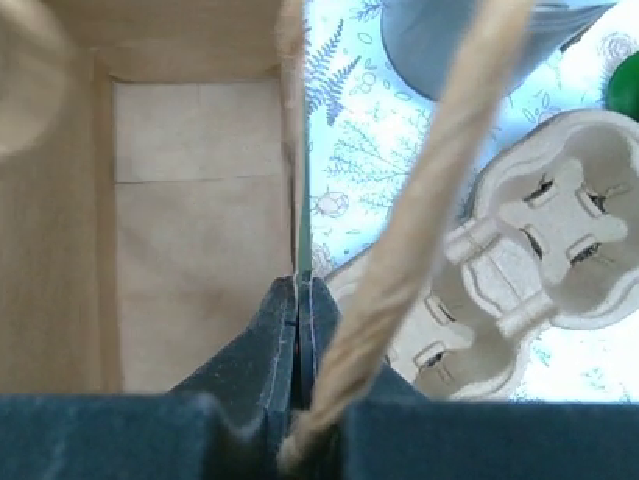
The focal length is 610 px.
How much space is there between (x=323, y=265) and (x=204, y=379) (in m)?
0.302

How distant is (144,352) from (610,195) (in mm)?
282

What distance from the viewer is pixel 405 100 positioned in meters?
0.390

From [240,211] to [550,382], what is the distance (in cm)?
21.9

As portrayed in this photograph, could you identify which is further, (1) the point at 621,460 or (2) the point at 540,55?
(2) the point at 540,55

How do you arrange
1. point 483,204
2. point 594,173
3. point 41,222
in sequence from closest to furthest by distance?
point 41,222
point 483,204
point 594,173

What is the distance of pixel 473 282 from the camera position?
326mm

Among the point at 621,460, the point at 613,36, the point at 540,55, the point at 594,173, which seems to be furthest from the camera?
the point at 613,36

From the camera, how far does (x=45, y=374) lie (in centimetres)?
25.6

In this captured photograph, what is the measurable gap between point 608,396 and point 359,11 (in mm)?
289

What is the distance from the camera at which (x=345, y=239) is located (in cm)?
38.9

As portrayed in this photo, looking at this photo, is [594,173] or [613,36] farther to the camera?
[613,36]

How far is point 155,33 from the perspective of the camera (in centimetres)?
29.6

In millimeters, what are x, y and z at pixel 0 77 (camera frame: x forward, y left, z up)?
(215, 115, 59)

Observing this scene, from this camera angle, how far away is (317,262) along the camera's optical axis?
1.275ft

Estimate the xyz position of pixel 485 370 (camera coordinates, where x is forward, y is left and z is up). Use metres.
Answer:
(0.334, -0.089, -0.070)

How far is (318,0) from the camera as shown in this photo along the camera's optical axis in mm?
392

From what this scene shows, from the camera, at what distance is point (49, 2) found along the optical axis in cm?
24.3

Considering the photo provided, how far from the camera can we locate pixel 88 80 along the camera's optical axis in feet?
0.995

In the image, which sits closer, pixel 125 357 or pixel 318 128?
pixel 125 357

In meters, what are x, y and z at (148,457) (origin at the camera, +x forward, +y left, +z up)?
(0.032, 0.009, -0.011)

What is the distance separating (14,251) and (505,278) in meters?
0.233

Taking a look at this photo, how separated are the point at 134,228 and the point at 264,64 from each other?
0.400 feet
